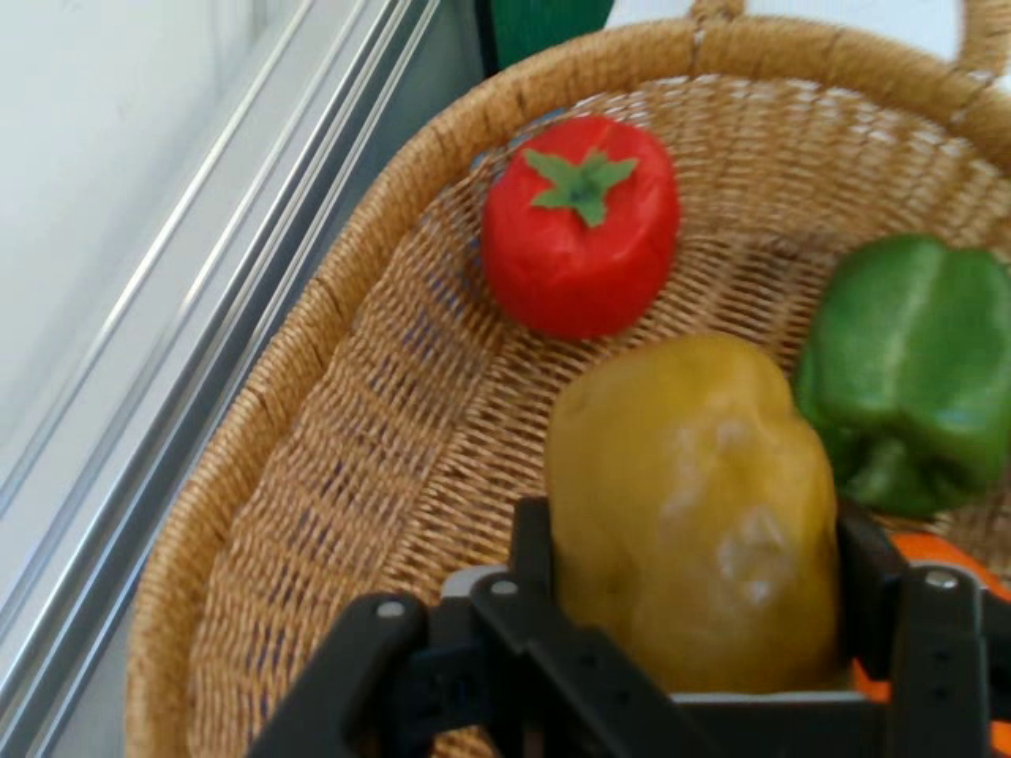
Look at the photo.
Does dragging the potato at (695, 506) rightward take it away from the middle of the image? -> Yes.
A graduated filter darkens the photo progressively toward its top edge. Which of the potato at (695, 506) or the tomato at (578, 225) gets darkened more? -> The tomato.
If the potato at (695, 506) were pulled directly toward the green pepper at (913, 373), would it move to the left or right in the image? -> Right.
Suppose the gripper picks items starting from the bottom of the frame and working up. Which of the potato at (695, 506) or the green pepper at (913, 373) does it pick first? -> The potato.
